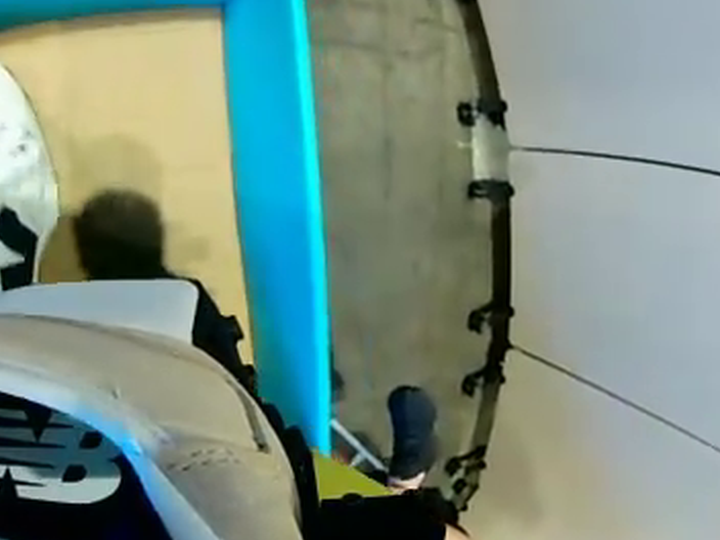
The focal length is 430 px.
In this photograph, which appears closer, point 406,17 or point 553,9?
point 553,9

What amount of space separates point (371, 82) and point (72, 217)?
1.167m

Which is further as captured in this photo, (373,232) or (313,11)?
(373,232)

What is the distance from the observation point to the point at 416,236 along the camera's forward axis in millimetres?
1494

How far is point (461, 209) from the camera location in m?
1.591

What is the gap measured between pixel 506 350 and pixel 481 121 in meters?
0.964

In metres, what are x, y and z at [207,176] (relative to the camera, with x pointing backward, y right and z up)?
(-0.330, -0.122, 0.078)

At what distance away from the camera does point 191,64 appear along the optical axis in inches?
11.83

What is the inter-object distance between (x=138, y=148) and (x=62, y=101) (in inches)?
2.93

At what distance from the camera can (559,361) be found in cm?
156.0

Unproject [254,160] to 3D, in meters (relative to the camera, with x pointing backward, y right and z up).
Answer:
(-0.296, -0.073, 0.079)

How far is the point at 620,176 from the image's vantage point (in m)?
1.163

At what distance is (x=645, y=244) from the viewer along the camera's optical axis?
1146 mm

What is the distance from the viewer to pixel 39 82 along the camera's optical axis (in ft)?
0.777

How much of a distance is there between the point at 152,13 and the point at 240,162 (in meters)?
0.149

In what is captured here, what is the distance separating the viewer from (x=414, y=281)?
5.032 feet

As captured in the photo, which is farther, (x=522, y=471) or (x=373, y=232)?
(x=522, y=471)

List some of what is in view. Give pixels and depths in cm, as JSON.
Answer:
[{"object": "shoebox", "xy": [295, 160], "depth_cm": 24.1}]
